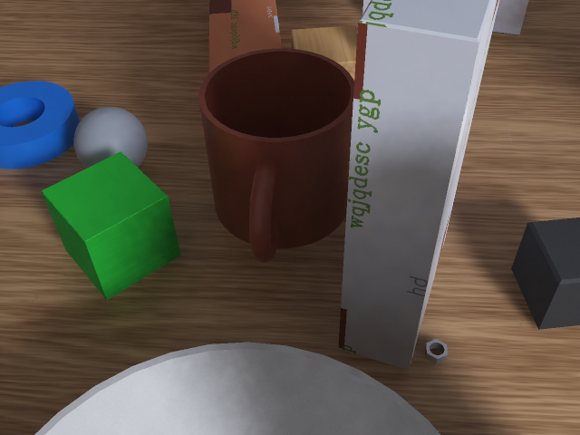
In this photo, does point column 370, row 140 lie less than 50 centimetres from the point the shot was taken from?
yes
How far do you reckon the mug at column 296, row 163 is from the box at column 406, row 162 in centimetres? Leave out the unit.
10.3
Please report the distance between the lens and the mug at column 296, row 163. (in centimetres) Leave out the unit.
31.2
Tell me how much more distant the nut at column 439, row 346 is than point column 194, row 383. (in centimetres) Leave out the unit.
5.2
At what distance from the camera does the ball at column 110, row 136 appear in centimetres? Leave out the unit.
36.7
point column 128, row 281 or point column 233, row 348 nearer to camera
point column 233, row 348
